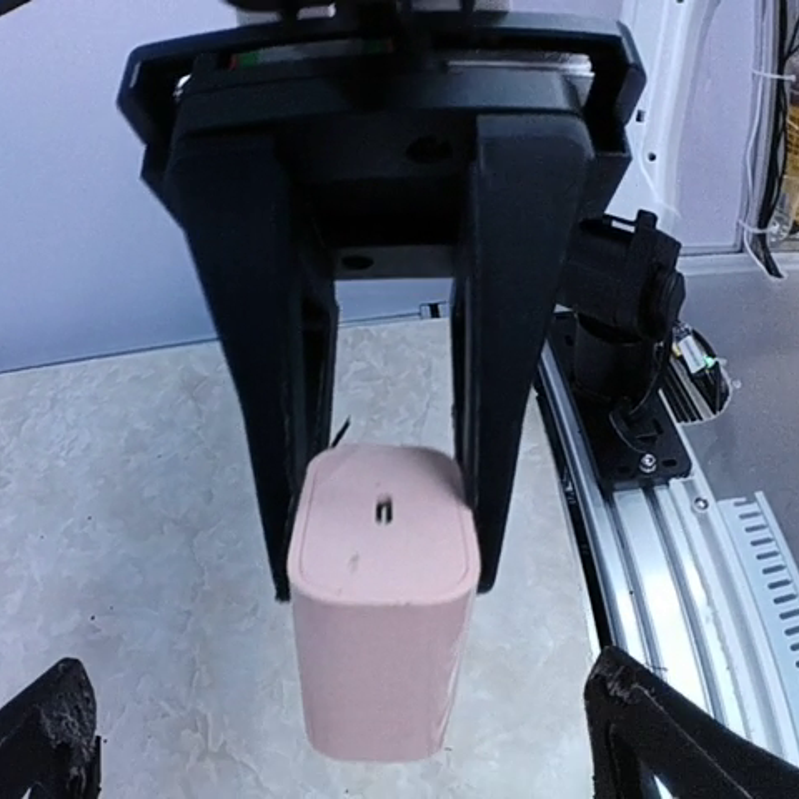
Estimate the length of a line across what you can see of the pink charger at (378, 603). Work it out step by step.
Physical size ≈ 2.4 cm
Endpoints: (293, 603), (471, 603)
Apparent size = 471 - 293 = 178 px
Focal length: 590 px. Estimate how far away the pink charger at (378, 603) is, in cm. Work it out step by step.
Depth = focal length * physical size / apparent size = 590 * 2.4 / 178 = 8.0 cm
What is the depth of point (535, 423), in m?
0.42
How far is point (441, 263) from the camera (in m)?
0.14
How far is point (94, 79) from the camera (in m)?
0.48
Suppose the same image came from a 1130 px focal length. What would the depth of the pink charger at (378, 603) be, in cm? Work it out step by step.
Depth = focal length * physical size / apparent size = 1130 * 2.4 / 178 = 15.2 cm
